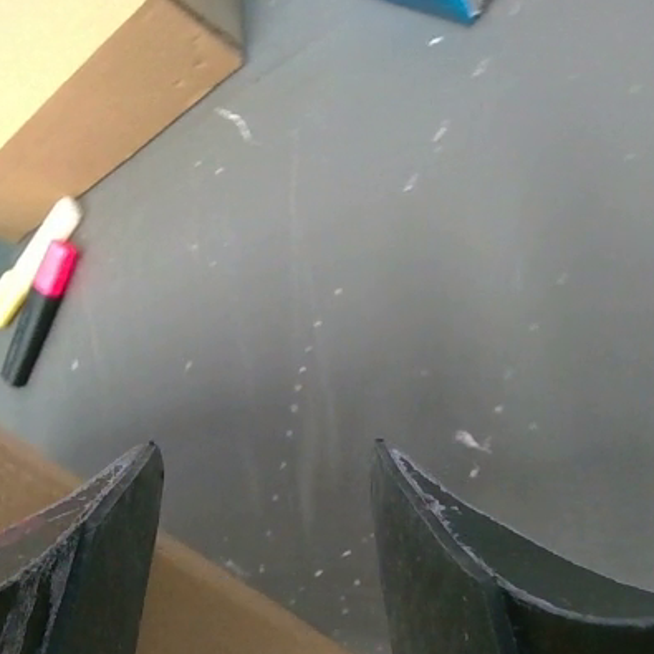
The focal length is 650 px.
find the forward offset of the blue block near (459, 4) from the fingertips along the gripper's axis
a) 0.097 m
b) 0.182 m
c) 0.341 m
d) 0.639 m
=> b
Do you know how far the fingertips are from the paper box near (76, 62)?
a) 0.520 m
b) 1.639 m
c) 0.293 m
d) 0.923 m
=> c
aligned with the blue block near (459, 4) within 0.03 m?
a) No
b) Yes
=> a
